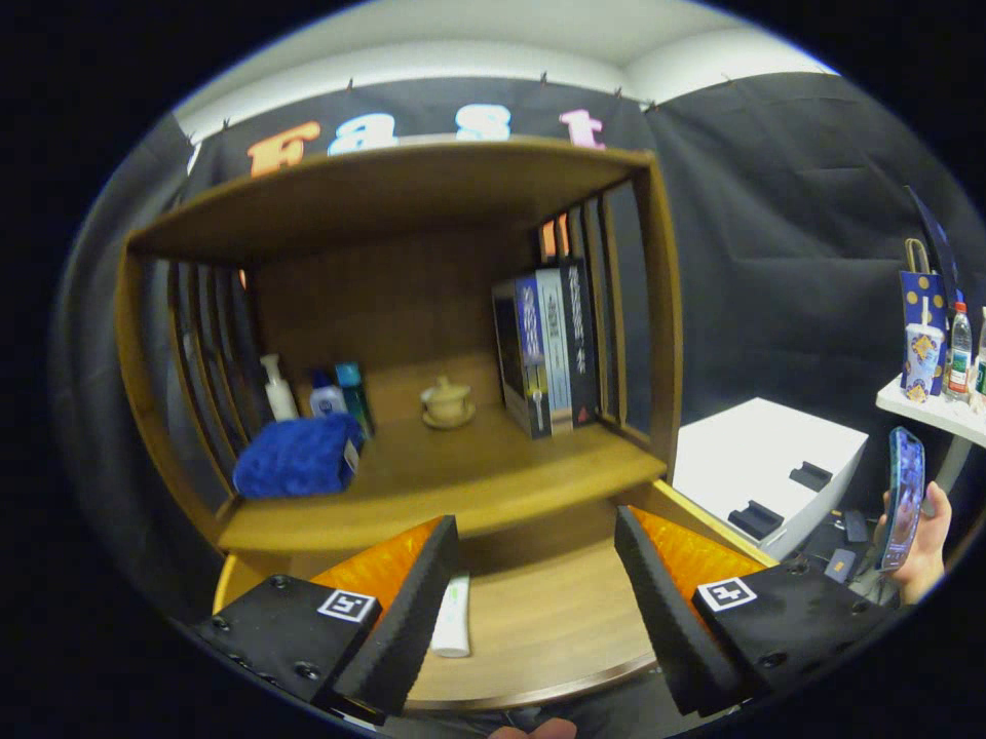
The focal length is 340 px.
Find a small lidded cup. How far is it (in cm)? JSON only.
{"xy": [447, 402], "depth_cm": 54.3}
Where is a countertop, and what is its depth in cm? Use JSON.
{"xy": [483, 482], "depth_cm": 37.8}
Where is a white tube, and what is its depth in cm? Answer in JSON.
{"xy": [453, 616], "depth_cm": 26.7}
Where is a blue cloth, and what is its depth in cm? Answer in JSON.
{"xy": [298, 457], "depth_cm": 35.0}
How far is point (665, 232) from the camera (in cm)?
29.8
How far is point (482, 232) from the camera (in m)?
0.587
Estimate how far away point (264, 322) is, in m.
0.490
